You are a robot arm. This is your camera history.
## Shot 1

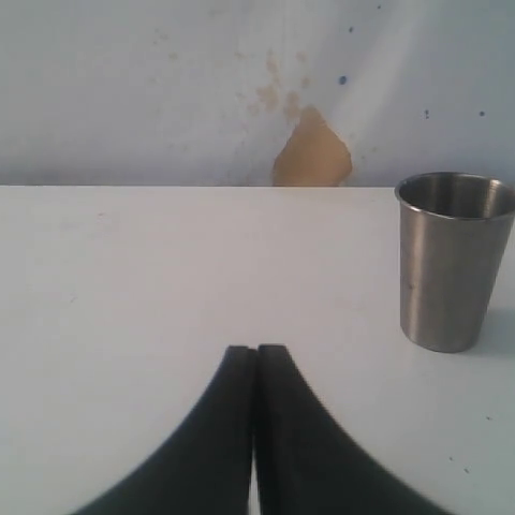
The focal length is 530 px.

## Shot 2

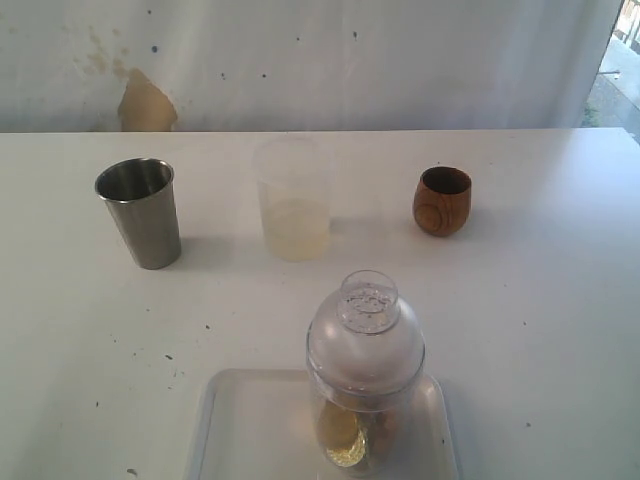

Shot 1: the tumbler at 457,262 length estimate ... 13.7 centimetres
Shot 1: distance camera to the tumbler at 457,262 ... 37.0 centimetres
